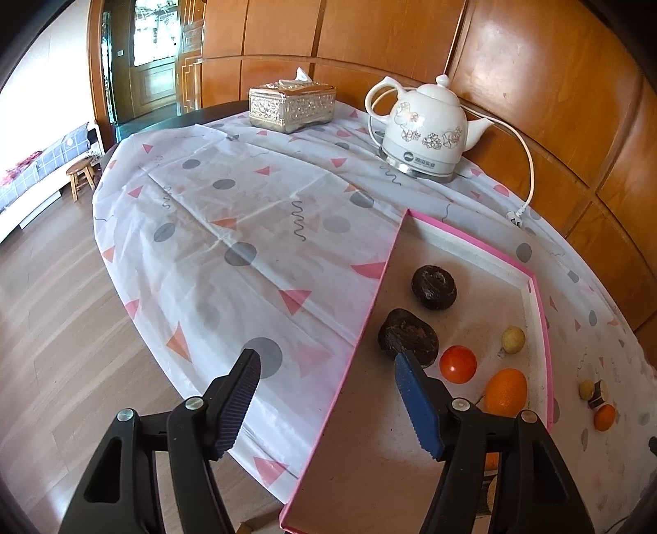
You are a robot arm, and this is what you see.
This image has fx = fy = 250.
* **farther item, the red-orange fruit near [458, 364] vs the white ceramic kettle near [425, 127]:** the white ceramic kettle
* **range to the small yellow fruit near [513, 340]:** 0.179 m
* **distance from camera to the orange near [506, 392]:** 0.134 m
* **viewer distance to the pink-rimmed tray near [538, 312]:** 0.198 m
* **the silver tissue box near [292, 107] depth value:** 0.390 m
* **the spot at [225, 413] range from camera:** 0.071 m
